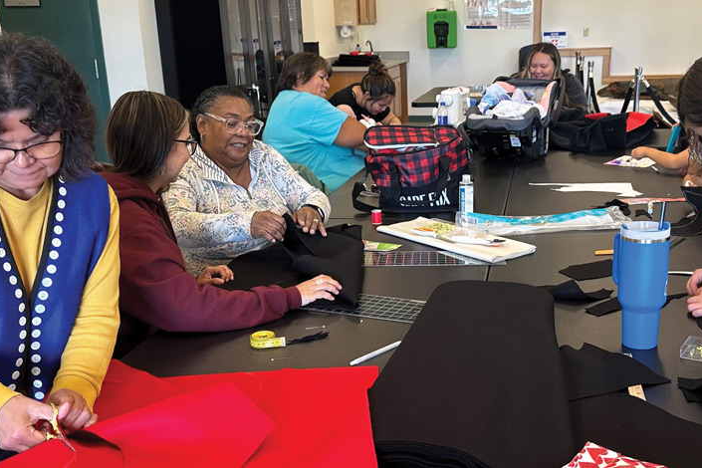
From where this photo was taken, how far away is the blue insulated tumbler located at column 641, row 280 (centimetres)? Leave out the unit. 180
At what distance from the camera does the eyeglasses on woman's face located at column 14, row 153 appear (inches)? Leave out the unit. 64
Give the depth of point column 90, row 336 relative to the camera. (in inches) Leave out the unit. 69
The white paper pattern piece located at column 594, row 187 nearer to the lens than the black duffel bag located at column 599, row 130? Yes
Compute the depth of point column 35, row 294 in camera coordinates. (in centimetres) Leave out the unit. 170
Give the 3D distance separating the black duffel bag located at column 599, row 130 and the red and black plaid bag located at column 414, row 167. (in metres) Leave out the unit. 1.32
